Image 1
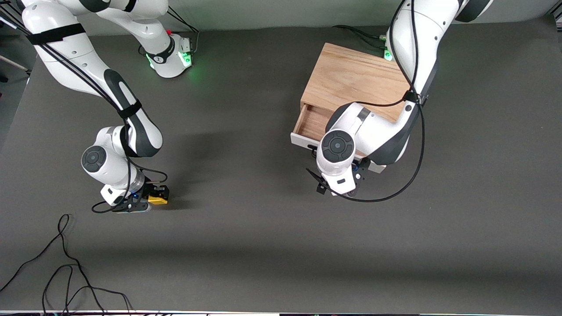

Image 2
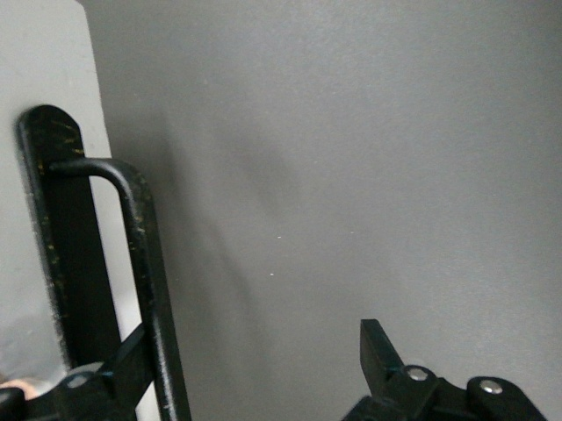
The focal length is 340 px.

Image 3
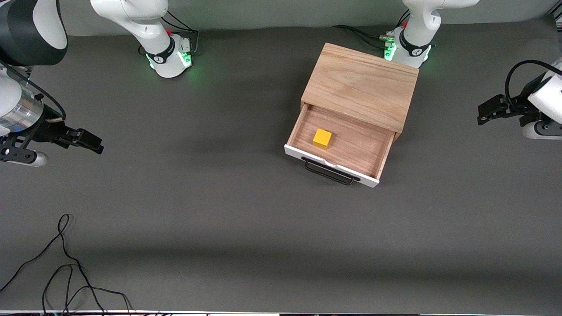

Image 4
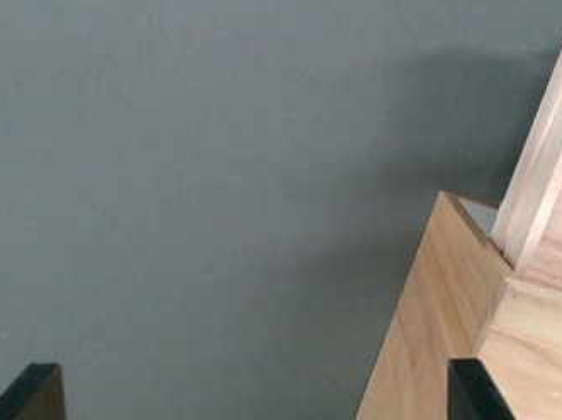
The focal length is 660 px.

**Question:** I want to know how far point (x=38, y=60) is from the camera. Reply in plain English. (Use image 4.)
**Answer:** The distance from the camera to point (x=38, y=60) is 57.5 centimetres.

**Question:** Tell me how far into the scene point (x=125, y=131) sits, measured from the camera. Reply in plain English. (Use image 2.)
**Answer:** From the lens, point (x=125, y=131) is about 28.2 centimetres away.

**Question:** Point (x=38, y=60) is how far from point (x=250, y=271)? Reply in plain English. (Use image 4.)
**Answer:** Straight-line distance, point (x=250, y=271) to point (x=38, y=60): 27.1 centimetres.

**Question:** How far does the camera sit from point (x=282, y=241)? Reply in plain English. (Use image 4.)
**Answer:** The scene depth at point (x=282, y=241) is 62.0 centimetres.

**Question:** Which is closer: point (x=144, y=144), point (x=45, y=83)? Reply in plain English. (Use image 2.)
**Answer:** Of point (x=45, y=83) and point (x=144, y=144), the one nearer the lens is point (x=45, y=83).

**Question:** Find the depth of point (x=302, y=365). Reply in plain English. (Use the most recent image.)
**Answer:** Measured from the camera, point (x=302, y=365) is 66.0 centimetres away.

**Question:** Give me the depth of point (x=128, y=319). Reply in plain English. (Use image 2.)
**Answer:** The estimated depth of point (x=128, y=319) from the camera is 16.7 centimetres.

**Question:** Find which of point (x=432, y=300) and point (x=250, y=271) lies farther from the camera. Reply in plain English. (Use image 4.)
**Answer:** Comparing point (x=250, y=271) and point (x=432, y=300), the more distant object is point (x=250, y=271).

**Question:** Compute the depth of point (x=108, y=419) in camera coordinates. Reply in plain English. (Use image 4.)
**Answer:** The distance from the camera to point (x=108, y=419) is 68.8 centimetres.

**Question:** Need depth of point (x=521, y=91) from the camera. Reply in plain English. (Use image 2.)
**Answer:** From where the picture was taken, point (x=521, y=91) is about 23.8 centimetres away.

